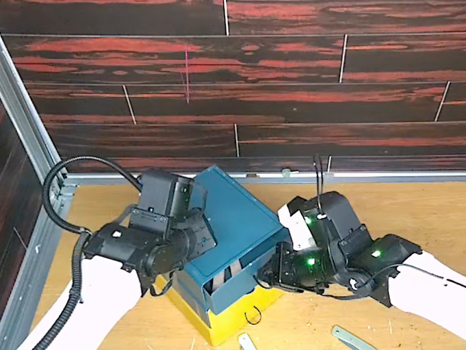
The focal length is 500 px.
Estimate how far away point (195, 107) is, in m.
1.092
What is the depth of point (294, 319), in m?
0.985
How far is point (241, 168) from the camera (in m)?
1.269
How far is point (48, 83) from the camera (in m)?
1.050
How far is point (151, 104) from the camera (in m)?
1.087
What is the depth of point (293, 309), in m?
1.009
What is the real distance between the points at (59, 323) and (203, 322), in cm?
42.9
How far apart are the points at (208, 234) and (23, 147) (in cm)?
65.4
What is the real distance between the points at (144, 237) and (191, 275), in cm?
23.2
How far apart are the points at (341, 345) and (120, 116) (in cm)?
68.5
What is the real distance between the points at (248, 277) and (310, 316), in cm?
21.7
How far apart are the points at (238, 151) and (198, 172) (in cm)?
29.9
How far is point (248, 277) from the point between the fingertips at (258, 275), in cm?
1.8
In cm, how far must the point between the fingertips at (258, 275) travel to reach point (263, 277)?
2.4
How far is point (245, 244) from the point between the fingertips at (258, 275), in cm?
5.6
